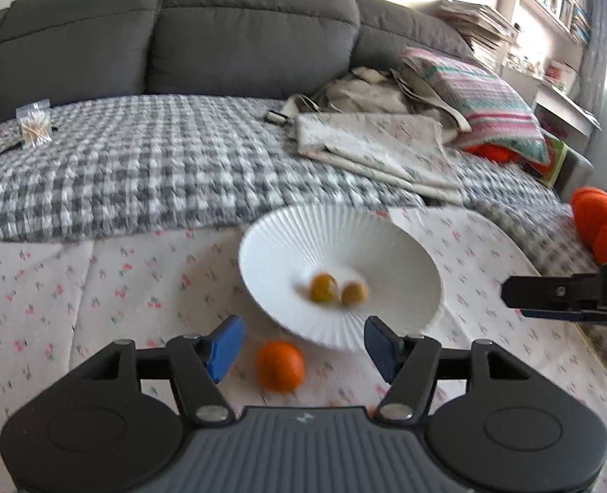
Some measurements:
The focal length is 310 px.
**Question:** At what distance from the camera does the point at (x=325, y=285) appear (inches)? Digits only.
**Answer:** 12.1

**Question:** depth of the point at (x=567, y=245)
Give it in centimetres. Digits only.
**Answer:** 38.8

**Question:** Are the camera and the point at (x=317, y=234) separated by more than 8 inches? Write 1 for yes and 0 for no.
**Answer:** 1

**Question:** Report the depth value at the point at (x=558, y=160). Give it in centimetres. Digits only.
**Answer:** 64.8

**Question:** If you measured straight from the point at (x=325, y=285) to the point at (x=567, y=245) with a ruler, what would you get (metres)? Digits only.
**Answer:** 0.434

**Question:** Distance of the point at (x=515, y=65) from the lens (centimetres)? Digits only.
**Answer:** 115.9

